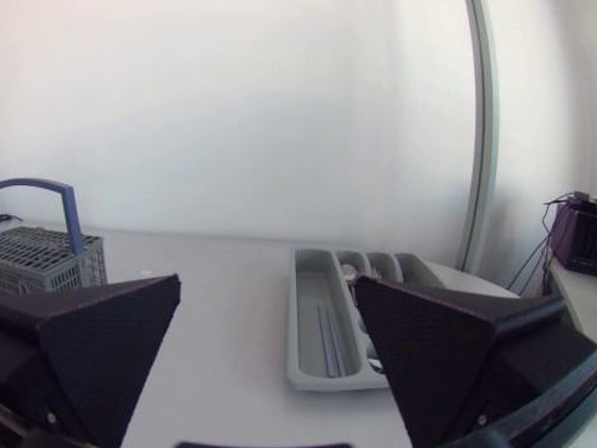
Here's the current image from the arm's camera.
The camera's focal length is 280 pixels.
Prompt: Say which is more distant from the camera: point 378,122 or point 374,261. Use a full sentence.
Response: Comparing point 378,122 with point 374,261, the object at greater depth is point 378,122.

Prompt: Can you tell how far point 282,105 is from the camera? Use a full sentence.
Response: From where the picture was taken, point 282,105 is about 0.737 meters away.

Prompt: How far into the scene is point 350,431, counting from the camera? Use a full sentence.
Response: The camera's distance to point 350,431 comes out to 0.225 meters.

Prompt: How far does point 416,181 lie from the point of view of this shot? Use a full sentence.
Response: In this image, the depth of point 416,181 is roughly 0.840 meters.

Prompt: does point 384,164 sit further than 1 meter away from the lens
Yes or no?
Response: No

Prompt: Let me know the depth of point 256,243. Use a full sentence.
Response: Relative to the camera, point 256,243 sits at a depth of 0.781 meters.

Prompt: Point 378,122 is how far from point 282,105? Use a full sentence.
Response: The vector from point 282,105 to point 378,122 has a length of 0.287 meters.

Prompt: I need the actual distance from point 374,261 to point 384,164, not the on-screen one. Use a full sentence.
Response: The direct distance between point 374,261 and point 384,164 works out to 0.359 meters.

